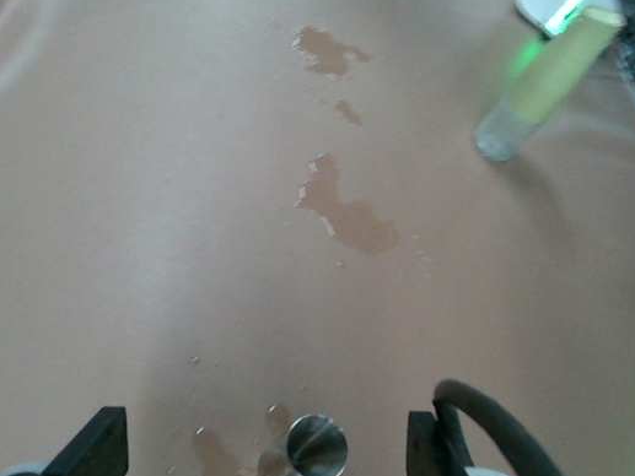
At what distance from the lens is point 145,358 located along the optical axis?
0.449 meters

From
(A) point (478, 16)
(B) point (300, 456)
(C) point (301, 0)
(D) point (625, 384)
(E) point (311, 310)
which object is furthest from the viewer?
(A) point (478, 16)

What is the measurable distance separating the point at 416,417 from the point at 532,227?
64.7cm

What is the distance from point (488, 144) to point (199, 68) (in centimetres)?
45.6

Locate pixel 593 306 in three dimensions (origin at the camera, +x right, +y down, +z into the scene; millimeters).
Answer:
(381, 95, 667)

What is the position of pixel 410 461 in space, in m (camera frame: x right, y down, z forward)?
(0.029, 0.070, 0.148)

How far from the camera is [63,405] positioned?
406 millimetres

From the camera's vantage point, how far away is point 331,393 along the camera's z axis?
0.488 m

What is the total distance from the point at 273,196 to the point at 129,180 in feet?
0.568

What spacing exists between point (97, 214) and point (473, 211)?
50.1 centimetres

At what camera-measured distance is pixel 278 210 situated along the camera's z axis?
23.36 inches

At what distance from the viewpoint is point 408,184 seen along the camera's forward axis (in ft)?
2.255

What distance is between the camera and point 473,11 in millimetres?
1029

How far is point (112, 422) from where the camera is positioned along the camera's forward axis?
135 millimetres

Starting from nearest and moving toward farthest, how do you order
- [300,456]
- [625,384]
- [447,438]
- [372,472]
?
1. [447,438]
2. [300,456]
3. [372,472]
4. [625,384]

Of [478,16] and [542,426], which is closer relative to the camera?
[542,426]

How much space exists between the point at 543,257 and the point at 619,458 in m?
0.268

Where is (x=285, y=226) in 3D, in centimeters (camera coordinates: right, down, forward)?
(-4.0, -1.4, 58.4)

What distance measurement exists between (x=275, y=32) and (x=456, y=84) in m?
0.329

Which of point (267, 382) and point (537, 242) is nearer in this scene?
point (267, 382)

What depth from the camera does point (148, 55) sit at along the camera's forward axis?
671 millimetres

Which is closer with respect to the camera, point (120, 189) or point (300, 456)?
point (300, 456)

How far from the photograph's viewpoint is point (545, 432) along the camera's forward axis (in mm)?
537
